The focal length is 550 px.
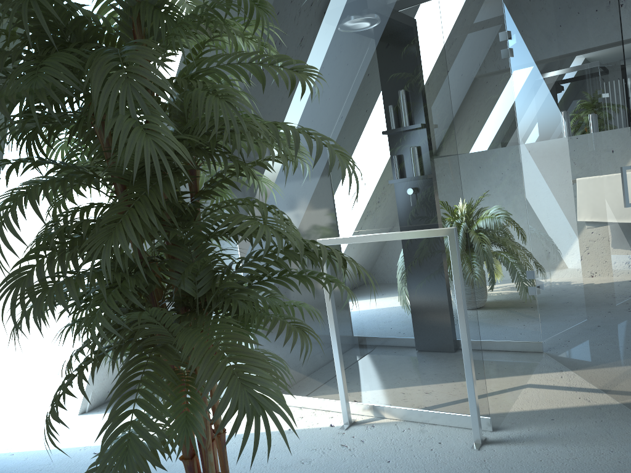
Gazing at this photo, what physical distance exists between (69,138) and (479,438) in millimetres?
1798

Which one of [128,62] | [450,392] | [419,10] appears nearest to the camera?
[128,62]

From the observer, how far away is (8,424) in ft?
9.97

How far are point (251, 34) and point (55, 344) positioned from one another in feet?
7.94

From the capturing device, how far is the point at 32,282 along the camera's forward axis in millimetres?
1081

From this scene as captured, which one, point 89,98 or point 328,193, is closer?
point 89,98

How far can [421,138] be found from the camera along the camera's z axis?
7.27 ft

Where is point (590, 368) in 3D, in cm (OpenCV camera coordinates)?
(128, 61, 253)

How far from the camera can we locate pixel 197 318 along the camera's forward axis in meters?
1.31

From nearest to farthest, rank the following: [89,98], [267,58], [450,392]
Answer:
[89,98], [267,58], [450,392]

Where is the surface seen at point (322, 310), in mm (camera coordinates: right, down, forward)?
(34, 355, 2615)

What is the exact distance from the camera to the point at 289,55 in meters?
2.50

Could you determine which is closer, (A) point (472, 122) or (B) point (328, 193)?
(B) point (328, 193)

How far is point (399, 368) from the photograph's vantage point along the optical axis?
95.6 inches

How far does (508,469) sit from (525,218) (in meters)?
1.49

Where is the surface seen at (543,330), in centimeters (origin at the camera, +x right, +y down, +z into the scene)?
(126, 52, 302)

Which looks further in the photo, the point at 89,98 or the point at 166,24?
the point at 166,24

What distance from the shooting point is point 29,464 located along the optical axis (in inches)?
101

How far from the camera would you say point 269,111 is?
103 inches

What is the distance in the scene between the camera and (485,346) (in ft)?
10.6

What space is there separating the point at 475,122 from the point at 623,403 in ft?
5.25

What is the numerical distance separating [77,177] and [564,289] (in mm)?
2312

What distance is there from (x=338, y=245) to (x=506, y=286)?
1180 mm
